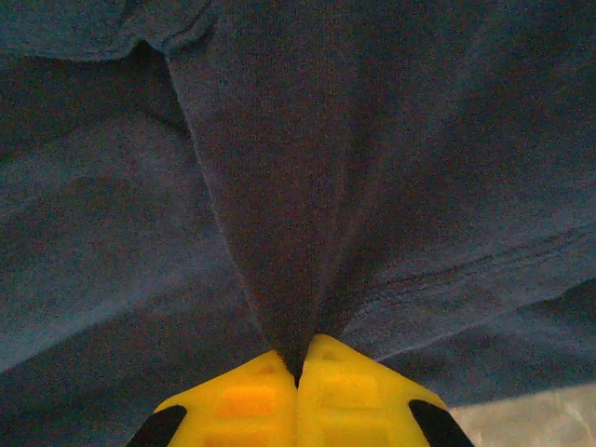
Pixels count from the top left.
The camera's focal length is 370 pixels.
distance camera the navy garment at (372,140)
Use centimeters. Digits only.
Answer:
10.9
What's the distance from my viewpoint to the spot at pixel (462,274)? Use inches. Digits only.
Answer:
4.8
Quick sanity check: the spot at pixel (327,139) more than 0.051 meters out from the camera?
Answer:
yes
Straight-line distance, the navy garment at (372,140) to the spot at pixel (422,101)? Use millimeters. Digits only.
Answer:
19
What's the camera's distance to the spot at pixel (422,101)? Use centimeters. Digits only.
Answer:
10.9
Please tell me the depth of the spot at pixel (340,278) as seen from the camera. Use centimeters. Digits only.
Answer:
11.6
